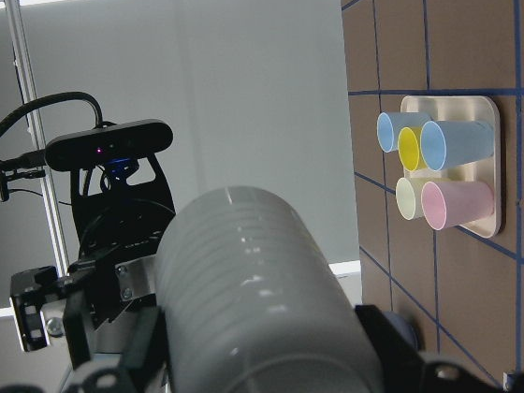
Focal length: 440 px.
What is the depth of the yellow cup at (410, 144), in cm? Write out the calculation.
Real span: about 7.3 cm
Endpoints: (408, 128), (414, 170)
Span in the image = sqrt((414 - 408)^2 + (170 - 128)^2) = 42 px
Depth = focal length * real span / span in the image = 440 * 7.3 / 42 = 76.5 cm
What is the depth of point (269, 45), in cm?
203.3
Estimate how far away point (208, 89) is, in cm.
208.0
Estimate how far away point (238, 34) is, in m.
2.027
